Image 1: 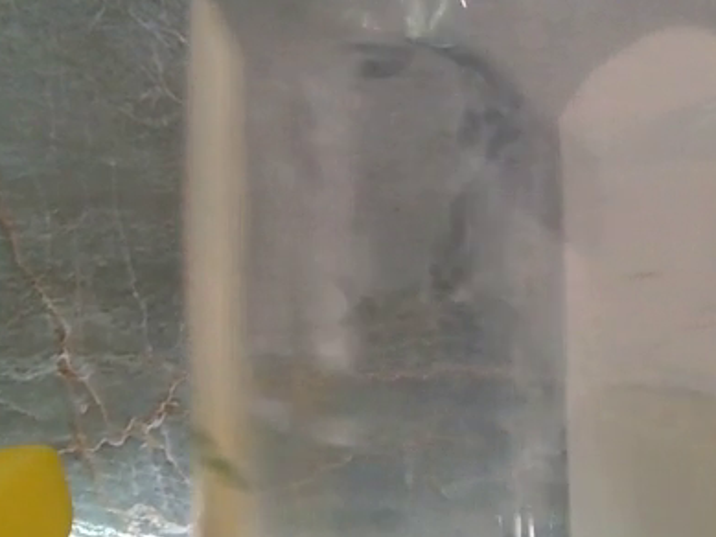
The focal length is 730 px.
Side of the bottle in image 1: right.
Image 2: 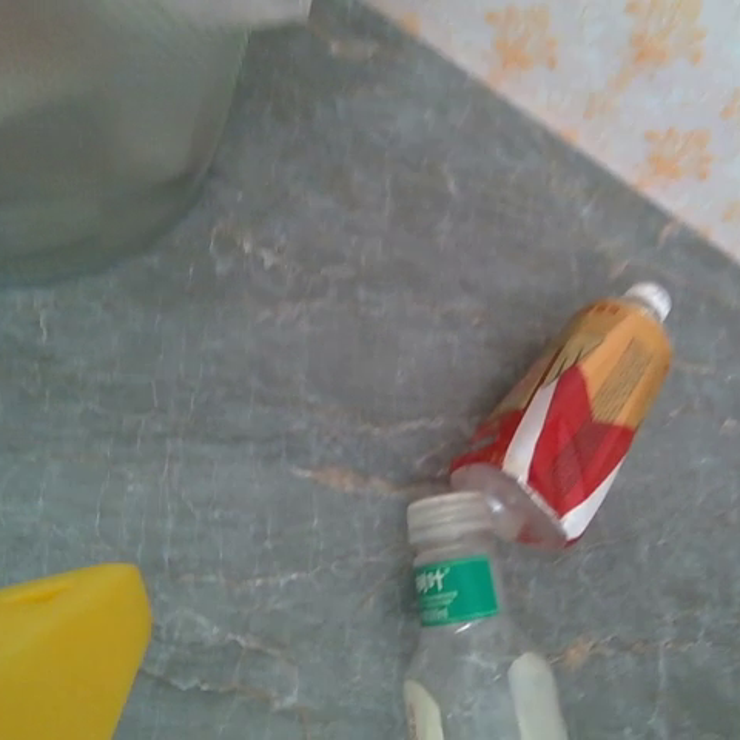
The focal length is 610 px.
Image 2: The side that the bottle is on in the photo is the right.
